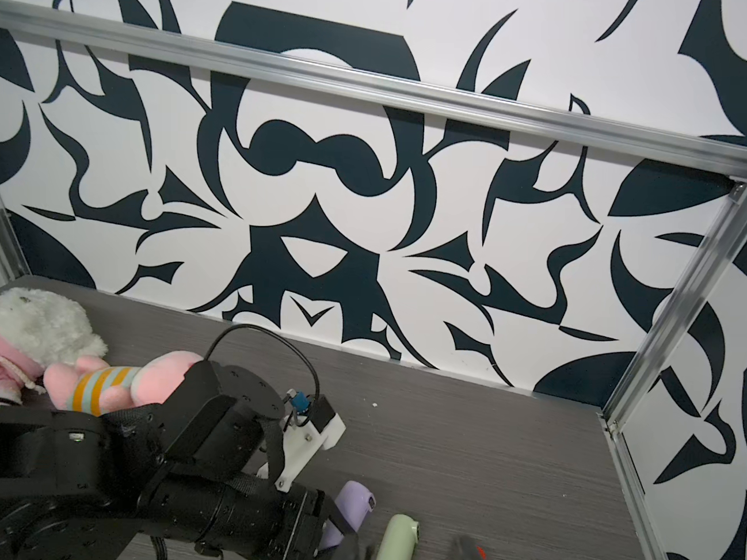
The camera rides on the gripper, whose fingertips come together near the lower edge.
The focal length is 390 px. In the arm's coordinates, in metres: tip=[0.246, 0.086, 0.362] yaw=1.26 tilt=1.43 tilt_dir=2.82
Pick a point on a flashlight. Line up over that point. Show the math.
Flashlight: pixel (399, 541)
Going straight down, the gripper lands: below the picture
Offset right in the picture ≈ 0.021 m
Offset up in the picture ≈ 0.178 m
Picture right, in the arm's axes = (cos(yaw), sin(yaw)) = (cos(1.26), sin(1.26)) = (0.306, 0.952)
Picture up, in the arm's axes = (-sin(yaw), cos(yaw)) = (-0.952, 0.306)
Move = offset right * picture right + offset up * picture up = 0.021 * (0.306, 0.952) + 0.178 * (-0.952, 0.306) = (-0.163, 0.074) m
New position = tip + move = (0.246, 0.086) + (-0.163, 0.074) = (0.083, 0.160) m
Length of the move = sqrt((-0.163)^2 + 0.074^2) = 0.179 m
Lined up to begin with (within 0.02 m)? 0.179 >= 0.02, so no
